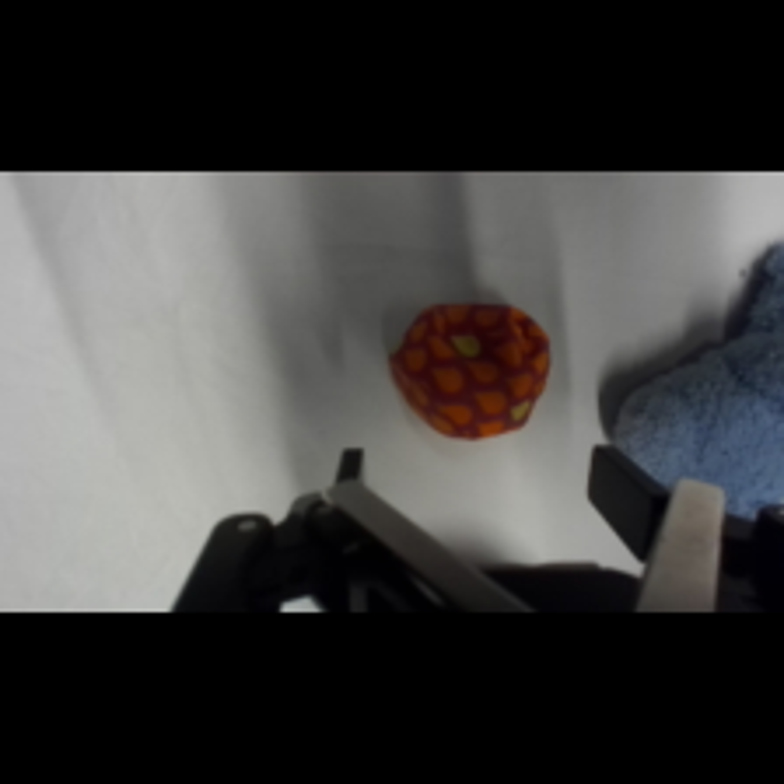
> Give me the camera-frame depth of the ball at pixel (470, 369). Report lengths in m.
About 0.175 meters.
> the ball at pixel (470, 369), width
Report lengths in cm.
It's about 6.6 centimeters across.
